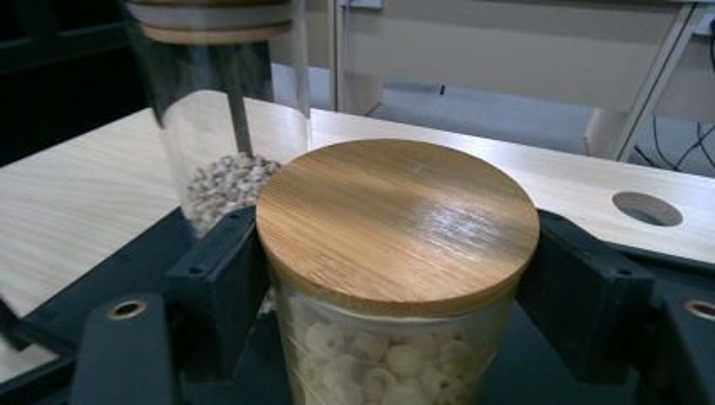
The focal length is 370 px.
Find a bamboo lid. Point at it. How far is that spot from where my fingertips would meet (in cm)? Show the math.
Where the fingertips would meet: at (386, 231), depth ≈ 11.2 cm
Bamboo lid: at (397, 223), depth ≈ 8.2 cm
Ahead = object depth − fingertip depth = 8.2 − 11.2 = -3.0 cm
Right of the fingertips ≈ 0.0 cm
Down from the fingertips ≈ -0.4 cm
Total distance = √(ahead² + right² + down²) = √((-3.0)² + 0.0² + (-0.4)²) = 3.0 cm
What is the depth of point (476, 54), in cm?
153.6
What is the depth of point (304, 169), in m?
0.102
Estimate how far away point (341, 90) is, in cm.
180.1
